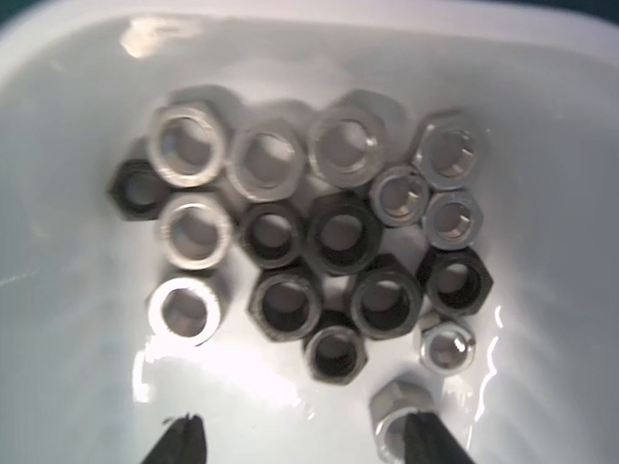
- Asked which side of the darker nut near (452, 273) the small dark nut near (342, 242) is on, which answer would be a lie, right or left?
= right
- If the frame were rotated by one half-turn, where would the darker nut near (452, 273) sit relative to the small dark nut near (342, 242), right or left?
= left
